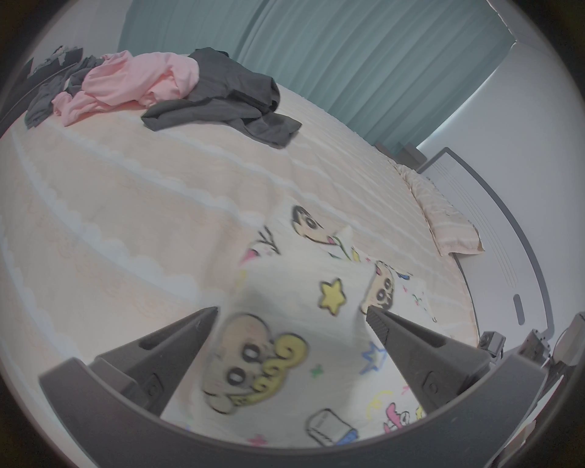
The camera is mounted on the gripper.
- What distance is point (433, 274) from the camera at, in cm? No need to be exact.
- The depth is 33 cm.
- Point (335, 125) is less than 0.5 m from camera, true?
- No
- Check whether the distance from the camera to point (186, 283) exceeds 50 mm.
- Yes
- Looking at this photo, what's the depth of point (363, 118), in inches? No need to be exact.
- Roughly 44 in from the viewpoint.
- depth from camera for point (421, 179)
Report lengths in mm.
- Depth: 818 mm.
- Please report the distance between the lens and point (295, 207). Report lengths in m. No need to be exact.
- 0.13 m from the camera.
